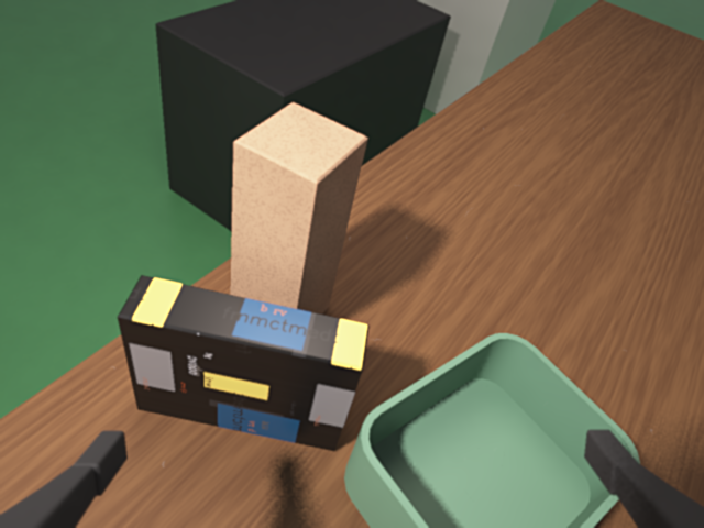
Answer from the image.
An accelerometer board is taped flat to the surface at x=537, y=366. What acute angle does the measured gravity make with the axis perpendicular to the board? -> About 90 deg
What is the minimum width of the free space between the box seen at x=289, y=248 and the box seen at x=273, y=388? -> About 2.2 cm
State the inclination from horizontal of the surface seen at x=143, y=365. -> About 90 deg
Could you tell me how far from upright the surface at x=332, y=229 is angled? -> About 0 deg
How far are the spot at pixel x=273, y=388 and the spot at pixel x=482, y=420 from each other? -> About 10.1 cm
